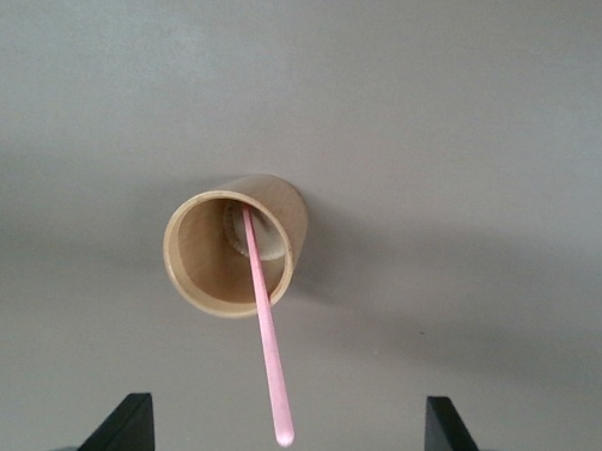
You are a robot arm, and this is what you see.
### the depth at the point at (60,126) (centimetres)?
41.4 cm.

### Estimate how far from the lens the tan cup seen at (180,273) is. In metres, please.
0.300 m.

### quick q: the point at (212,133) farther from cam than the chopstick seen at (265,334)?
Yes.

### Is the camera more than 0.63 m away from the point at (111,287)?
No.

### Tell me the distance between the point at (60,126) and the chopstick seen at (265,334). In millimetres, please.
282 mm.

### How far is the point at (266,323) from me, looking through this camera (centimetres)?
27.1 cm.

